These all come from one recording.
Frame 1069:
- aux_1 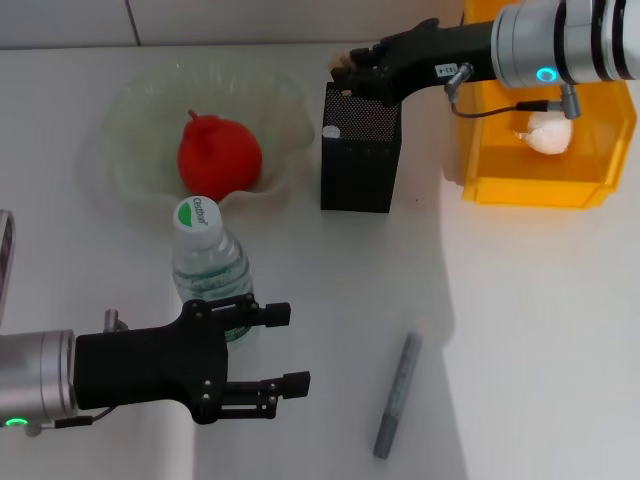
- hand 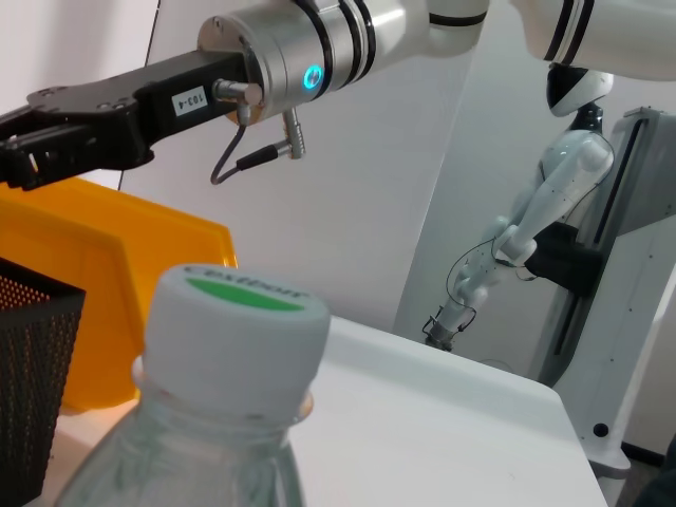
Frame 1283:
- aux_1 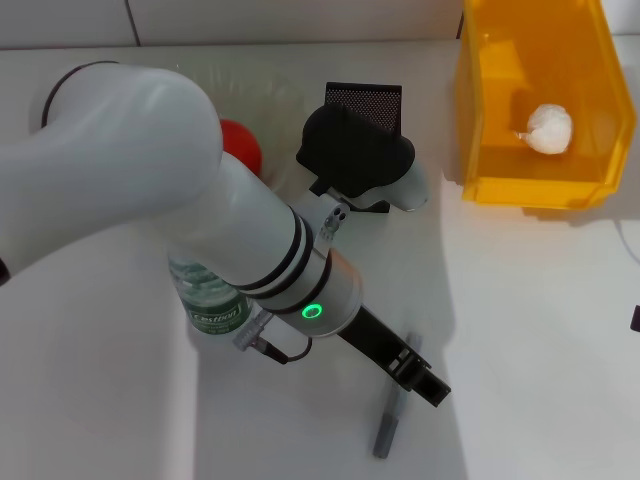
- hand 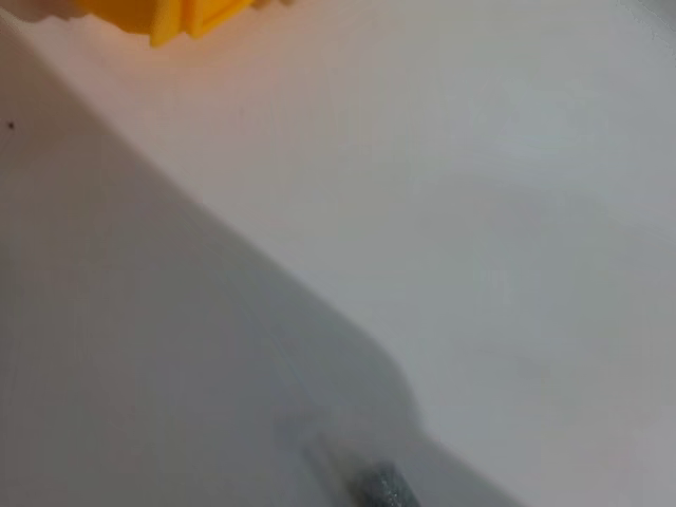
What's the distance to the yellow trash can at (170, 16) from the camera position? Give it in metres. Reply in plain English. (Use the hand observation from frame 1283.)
The camera is 0.197 metres from the yellow trash can at (170, 16).

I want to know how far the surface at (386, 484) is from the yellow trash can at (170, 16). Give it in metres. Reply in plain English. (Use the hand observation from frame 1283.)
0.157 metres

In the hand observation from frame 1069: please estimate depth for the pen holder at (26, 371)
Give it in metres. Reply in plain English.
I'd estimate 0.284 metres.

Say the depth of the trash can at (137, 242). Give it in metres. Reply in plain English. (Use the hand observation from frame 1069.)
The depth is 0.518 metres.

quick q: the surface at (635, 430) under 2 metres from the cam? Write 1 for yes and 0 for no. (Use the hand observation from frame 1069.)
0

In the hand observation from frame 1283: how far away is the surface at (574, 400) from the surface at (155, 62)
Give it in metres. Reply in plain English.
I get 0.199 metres.

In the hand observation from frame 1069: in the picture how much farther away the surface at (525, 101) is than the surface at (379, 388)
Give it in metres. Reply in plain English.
Just about 1.855 metres.

